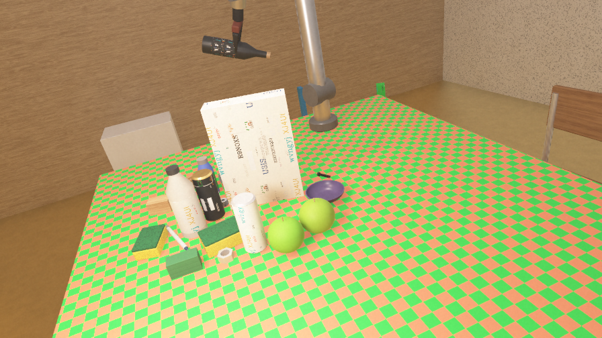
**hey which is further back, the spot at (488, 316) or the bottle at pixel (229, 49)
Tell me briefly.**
The bottle at pixel (229, 49).

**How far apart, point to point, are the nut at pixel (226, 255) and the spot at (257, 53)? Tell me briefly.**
Somewhere around 110.2 cm.

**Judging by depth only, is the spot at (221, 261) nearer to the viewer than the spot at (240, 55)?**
Yes

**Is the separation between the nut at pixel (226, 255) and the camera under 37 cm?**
No

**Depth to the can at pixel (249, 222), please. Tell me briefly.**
76.7 cm, roughly.

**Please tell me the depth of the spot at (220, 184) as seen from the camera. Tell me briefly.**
The camera is 112.7 cm from the spot at (220, 184).

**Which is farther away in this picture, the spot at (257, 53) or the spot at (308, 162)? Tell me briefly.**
Looks like the spot at (257, 53).

